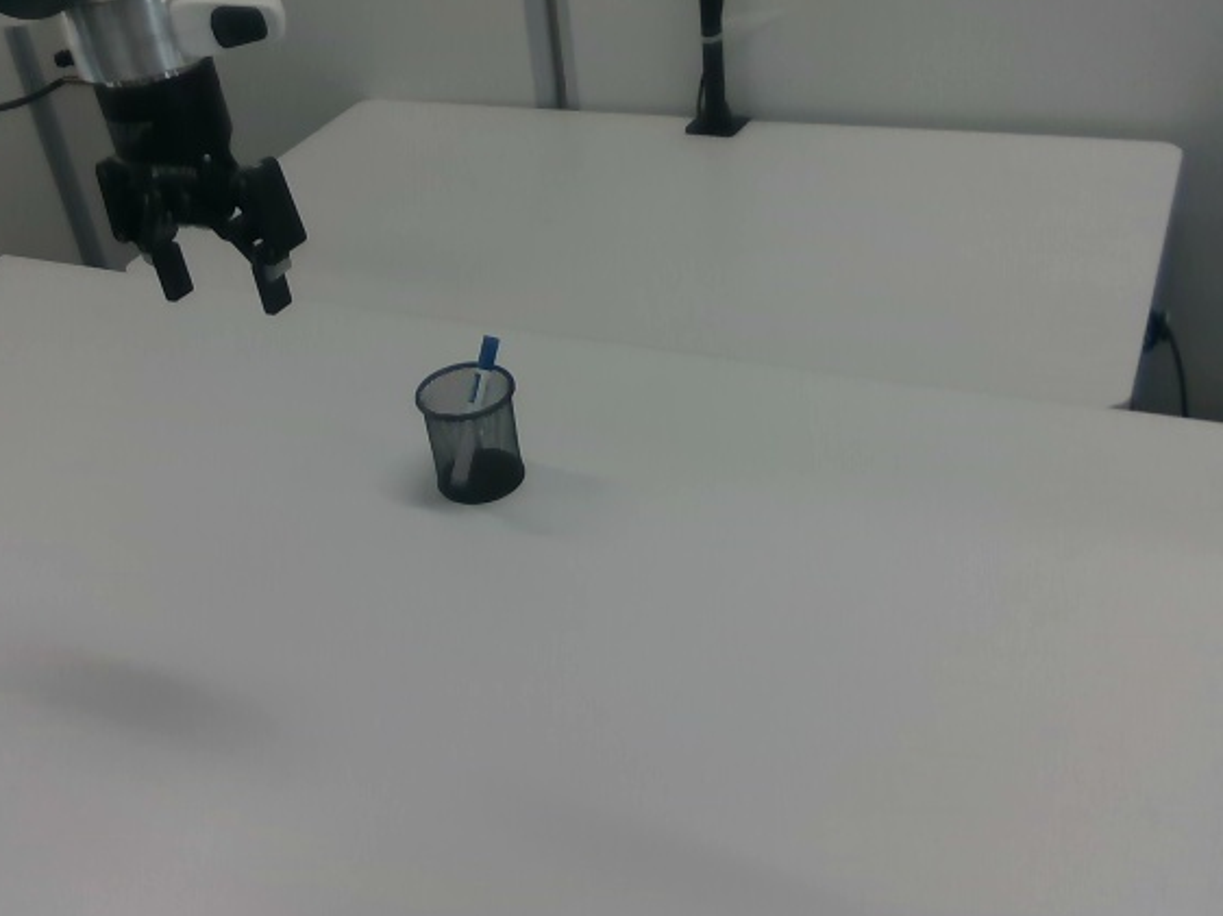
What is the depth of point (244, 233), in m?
0.851
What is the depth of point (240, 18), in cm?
79.6
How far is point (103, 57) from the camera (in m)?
0.782
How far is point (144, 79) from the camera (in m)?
0.801
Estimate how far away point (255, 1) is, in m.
0.796
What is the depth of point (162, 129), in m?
0.809
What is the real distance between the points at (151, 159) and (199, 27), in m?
0.088
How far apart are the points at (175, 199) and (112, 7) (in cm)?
13.9
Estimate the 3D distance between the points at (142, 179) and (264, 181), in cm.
9.9
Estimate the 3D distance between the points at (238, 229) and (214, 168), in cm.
4.2
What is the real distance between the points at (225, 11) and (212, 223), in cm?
13.4
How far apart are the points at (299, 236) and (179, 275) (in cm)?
12.3
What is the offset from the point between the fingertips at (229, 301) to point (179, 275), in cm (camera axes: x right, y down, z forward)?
-3.9, -2.0, 1.6
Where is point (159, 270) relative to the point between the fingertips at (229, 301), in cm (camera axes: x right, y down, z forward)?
-4.9, -2.1, 0.3
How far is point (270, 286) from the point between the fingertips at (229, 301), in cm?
5.5
